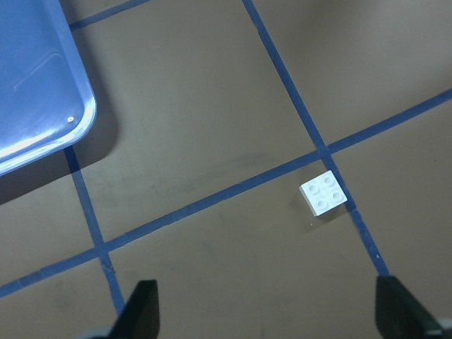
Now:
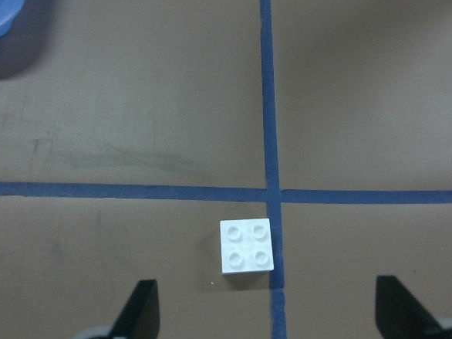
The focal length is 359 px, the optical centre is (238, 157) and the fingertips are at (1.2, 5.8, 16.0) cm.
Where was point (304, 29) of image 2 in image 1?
[290, 18]
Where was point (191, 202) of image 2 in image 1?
[273, 181]
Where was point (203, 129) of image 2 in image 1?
[255, 128]
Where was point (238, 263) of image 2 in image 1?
[325, 206]
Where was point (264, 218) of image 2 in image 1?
[327, 170]
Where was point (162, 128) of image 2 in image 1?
[229, 140]
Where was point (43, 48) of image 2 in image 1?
[118, 121]
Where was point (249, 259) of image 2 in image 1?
[330, 200]
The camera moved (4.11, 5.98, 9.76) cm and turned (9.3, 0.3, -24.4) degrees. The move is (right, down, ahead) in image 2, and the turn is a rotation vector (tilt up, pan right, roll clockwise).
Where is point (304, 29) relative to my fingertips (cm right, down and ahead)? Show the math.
Same point in image 1: (290, 18)
Lens distortion: small
Corrected for the turn = (290, 18) rotated by (-9.3, -0.3, 24.4) degrees = (325, 111)
Shift in y = 111 − 29 = 82 px
Pixels from centre = 111 − 157 = -46 px
Depth = (focal length × move down − pixels from centre × move ahead) / shift = (359 × 5.98 − (-46) × 9.76) / 82 = (2146.82 − (-448.96)) / 82 = 2595.78 / 82 = 31.7 cm
Right of the camera = (x − centre x) × depth / focal length = (304 − 238) × 31.7 / 359 = 5.8 cm
Down from the camera = (y − centre y) × depth / focal length = (29 − 157) × 31.7 / 359 = -11.3 cm
Offset = (right, down, depth) − fingertips = (5.8, -11.3, 31.7) − (1.2, 5.8, 16.0) = (4.6, -17.1, 15.7) cm
Would closing now pinch that exact spot? no
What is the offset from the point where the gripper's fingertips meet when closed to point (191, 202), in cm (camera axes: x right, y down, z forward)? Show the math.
Same point in image 1: (273, 181)
Lens distortion: small
Corrected for the turn = (273, 181) rotated by (-9.3, -0.3, 24.4) degrees = (246, 251)
Shift in x = 246 − 191 = 55 px
Pixels from centre = 246 − 238 = 8 px
Depth = (focal length × move right − pixels from centre × move ahead) / shift = (359 × 4.11 − 8 × 9.76) / 55 = (1475.49 − 78.08) / 55 = 1397.41 / 55 = 25.4 cm
Right of the camera = (x − centre x) × depth / focal length = (191 − 238) × 25.4 / 359 = -3.3 cm
Down from the camera = (y − centre y) × depth / focal length = (202 − 157) × 25.4 / 359 = 3.2 cm
Offset = (right, down, depth) − fingertips = (-3.3, 3.2, 25.4) − (1.2, 5.8, 16.0) = (-4.5, -2.6, 9.4) cm
Would closing now pinch that exact spot? no
